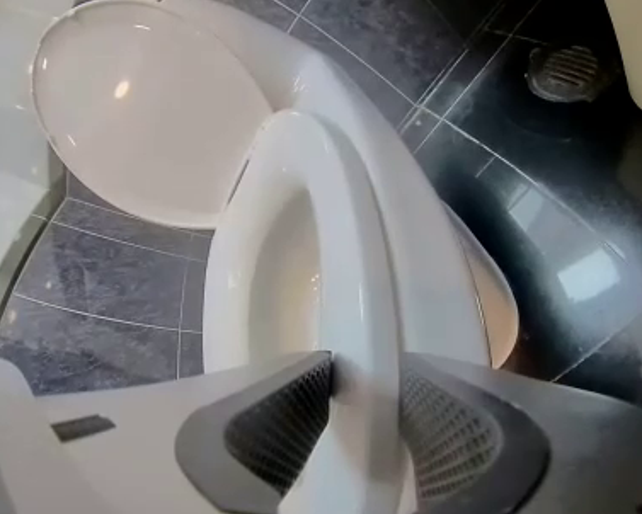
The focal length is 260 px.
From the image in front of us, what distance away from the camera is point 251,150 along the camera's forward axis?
0.360 m

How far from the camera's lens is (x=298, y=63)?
1.142ft

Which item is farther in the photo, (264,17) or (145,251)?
(145,251)

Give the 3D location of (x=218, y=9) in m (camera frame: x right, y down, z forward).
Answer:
(-0.189, -0.397, 0.307)

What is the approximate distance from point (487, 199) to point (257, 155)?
436mm

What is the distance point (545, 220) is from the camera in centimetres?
33.7

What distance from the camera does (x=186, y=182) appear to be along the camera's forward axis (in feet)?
1.370

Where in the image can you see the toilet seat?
(339,257)

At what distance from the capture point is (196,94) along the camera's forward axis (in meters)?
0.319

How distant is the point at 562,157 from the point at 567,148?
0.063ft

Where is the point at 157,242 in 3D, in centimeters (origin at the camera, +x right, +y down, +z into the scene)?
(-48.9, -3.3, 72.6)

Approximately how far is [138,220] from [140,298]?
10.78 inches

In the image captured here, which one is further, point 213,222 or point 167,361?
point 167,361

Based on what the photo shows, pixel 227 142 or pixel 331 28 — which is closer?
pixel 227 142

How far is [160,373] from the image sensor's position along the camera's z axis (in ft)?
1.713

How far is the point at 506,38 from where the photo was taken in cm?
40.0

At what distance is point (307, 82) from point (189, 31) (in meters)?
0.180

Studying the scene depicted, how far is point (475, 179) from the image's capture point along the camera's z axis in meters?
0.466
